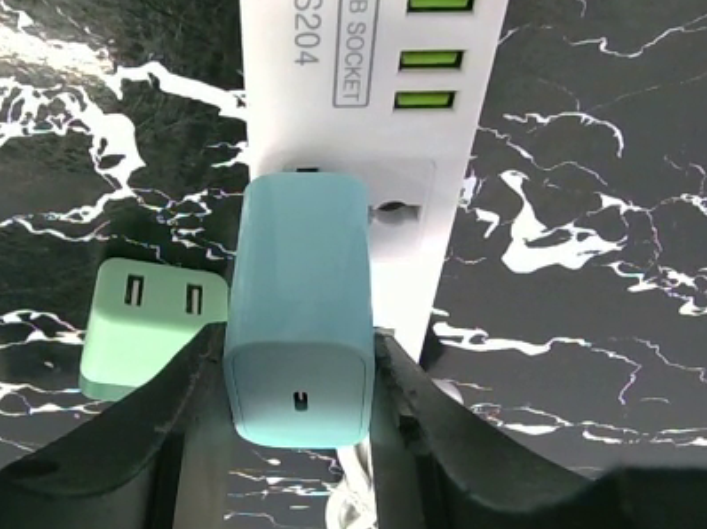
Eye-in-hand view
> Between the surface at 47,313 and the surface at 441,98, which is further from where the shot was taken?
the surface at 47,313
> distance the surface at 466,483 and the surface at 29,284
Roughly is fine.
19 cm
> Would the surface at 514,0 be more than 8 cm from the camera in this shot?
yep
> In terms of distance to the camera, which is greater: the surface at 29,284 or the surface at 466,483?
the surface at 29,284
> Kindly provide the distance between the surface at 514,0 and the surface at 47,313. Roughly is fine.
17 cm
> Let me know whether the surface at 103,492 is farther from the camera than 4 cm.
yep
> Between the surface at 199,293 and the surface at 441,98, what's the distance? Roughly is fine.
11 cm
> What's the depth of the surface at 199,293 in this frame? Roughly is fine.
21 cm
